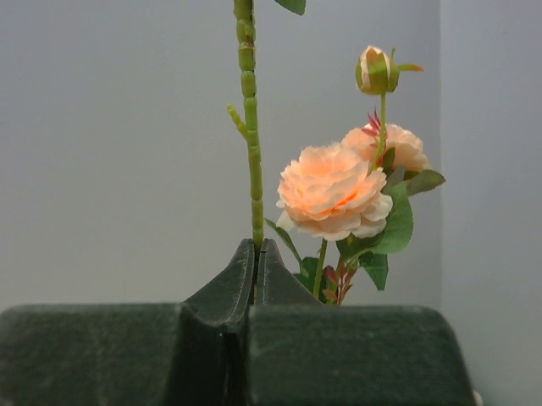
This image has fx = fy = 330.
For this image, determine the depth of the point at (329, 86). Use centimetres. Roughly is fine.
about 49cm
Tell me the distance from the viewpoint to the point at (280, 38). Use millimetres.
about 466mm
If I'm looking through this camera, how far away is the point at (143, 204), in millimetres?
about 486mm
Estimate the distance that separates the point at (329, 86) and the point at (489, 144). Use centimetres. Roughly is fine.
about 23cm
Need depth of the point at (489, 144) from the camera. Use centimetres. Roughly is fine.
about 45cm
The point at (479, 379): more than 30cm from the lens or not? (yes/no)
yes
